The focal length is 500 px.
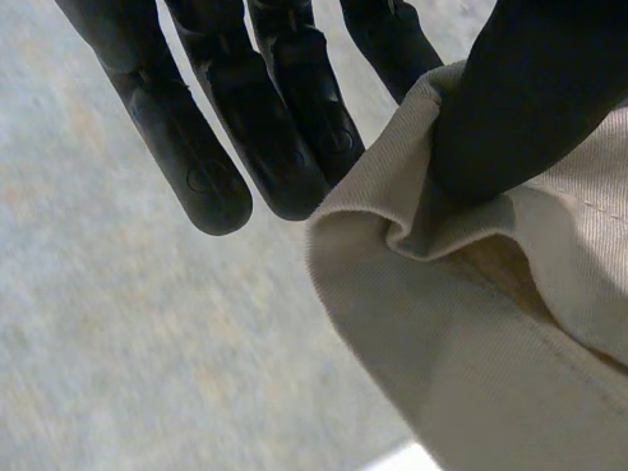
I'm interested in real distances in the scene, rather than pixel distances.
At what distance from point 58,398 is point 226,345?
0.167m

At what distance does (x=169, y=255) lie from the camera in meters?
0.515

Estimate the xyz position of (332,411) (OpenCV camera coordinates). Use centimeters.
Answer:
(2.0, 18.1, 51.7)

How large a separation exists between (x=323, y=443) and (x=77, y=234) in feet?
1.064

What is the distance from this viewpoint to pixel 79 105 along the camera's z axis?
1.691ft

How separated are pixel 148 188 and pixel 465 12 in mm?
391

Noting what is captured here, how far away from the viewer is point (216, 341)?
1.685 feet

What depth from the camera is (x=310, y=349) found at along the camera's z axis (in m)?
0.518

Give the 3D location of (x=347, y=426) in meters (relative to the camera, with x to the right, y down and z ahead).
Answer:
(0.035, 0.197, 0.517)

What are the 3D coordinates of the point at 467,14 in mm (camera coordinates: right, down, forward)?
(171, -246, 540)

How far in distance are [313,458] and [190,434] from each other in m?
0.125

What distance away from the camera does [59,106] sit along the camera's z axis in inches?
20.26

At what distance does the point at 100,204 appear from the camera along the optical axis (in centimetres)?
51.4

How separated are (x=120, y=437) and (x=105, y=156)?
0.911 ft

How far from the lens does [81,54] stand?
1.697 feet

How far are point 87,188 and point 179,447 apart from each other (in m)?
0.273

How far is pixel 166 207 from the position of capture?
1.694ft

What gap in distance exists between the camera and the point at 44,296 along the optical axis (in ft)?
1.667
